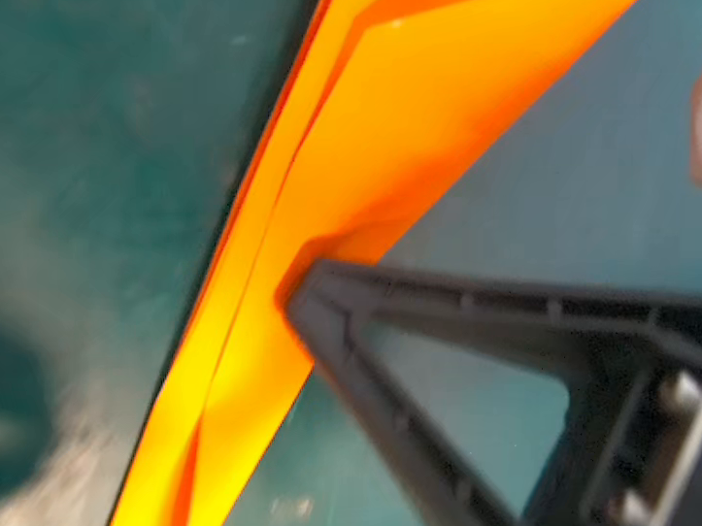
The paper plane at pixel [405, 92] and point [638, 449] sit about 73 millimeters from each other.
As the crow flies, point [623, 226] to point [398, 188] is 143 millimeters.
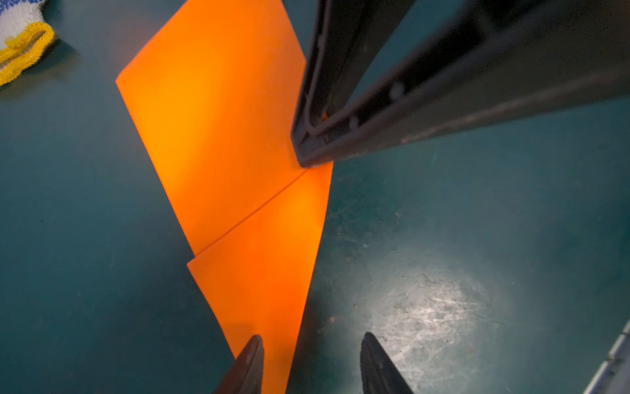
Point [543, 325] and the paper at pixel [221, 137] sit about 224 millimeters from each other.
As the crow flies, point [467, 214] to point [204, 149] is 179 millimeters.
